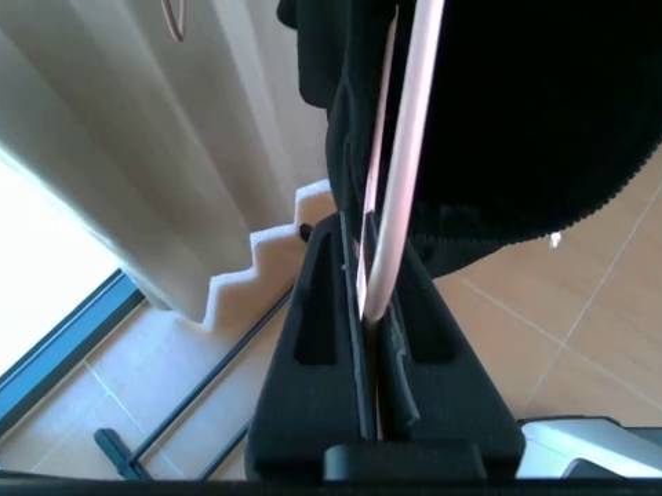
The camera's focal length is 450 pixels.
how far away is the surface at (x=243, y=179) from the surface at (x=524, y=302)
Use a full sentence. The estimated distance from the surface at (x=243, y=179) to the surface at (x=524, y=302) is 76.8 cm.
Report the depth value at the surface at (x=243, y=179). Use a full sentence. By my estimate, the surface at (x=243, y=179) is 108.5 cm from the camera.
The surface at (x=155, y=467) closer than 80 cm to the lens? no
